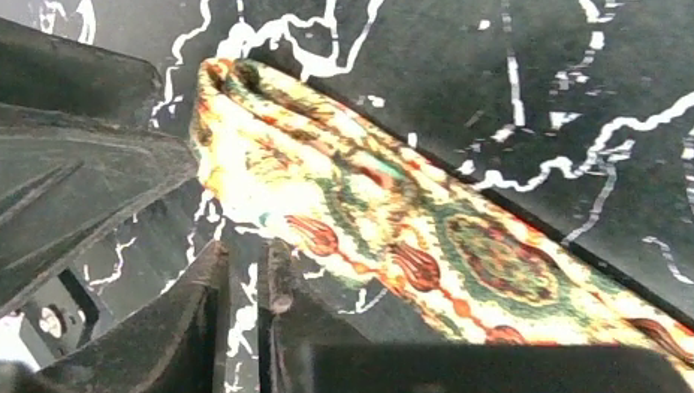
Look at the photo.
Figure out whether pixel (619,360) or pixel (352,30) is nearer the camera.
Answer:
pixel (619,360)
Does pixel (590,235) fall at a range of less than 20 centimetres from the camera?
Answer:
yes
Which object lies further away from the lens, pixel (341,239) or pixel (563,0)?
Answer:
pixel (341,239)
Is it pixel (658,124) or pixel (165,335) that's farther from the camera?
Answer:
pixel (658,124)
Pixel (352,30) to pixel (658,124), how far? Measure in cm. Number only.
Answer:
8.3
